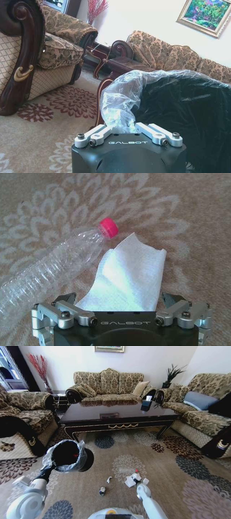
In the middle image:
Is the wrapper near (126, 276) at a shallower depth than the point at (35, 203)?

Yes

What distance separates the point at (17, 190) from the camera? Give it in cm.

I'd say 48.0 centimeters.

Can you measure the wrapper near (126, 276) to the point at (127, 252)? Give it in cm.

Approximately 3.8 centimeters.

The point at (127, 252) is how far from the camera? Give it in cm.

About 26.7 centimeters from the camera.

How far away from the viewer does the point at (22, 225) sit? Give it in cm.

40.0 centimeters.

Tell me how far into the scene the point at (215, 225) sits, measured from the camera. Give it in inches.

Approximately 10.6 inches.

